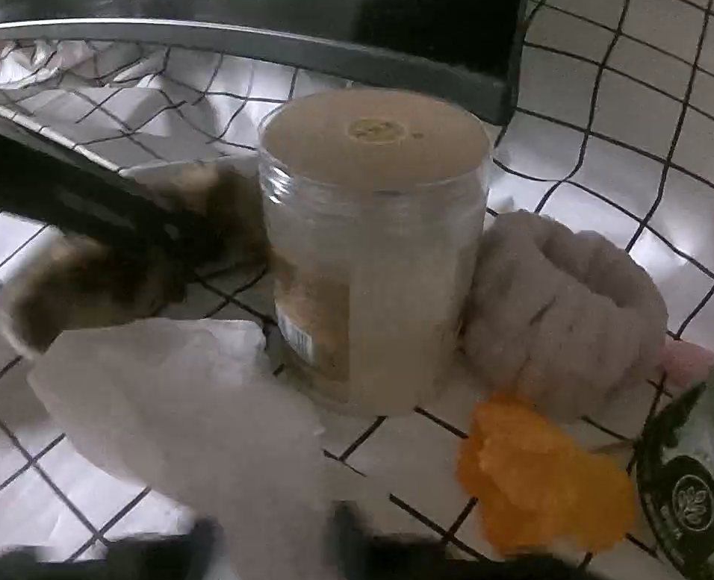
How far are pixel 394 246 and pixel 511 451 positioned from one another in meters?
0.075

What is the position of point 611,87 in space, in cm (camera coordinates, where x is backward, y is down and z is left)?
(-26.2, -10.9, -13.5)

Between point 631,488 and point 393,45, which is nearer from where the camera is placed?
point 631,488

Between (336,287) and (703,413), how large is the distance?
4.82 inches

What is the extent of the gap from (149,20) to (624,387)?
31.7 centimetres

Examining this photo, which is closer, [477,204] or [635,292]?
[477,204]

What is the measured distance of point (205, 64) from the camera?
1.274ft

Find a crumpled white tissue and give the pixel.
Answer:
[207,416]

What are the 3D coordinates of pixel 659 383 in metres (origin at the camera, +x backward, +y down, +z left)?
(-0.224, 0.036, -0.137)

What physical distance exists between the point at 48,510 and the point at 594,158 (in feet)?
0.969

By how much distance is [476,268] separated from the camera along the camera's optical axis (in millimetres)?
197

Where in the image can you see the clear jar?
(371, 251)

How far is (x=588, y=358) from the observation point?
0.600 feet

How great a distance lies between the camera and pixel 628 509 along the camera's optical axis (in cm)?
16.0

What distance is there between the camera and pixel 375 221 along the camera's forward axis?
0.153 meters

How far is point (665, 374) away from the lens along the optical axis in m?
0.228

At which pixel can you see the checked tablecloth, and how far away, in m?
(677, 125), 0.243 m

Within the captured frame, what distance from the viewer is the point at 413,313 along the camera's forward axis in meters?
0.177

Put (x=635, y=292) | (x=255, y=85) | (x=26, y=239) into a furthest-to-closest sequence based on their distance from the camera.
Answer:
1. (x=255, y=85)
2. (x=26, y=239)
3. (x=635, y=292)

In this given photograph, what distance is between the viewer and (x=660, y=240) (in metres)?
0.246

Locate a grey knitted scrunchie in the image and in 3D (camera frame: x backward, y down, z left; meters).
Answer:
[565,304], at (-0.183, 0.003, -0.071)
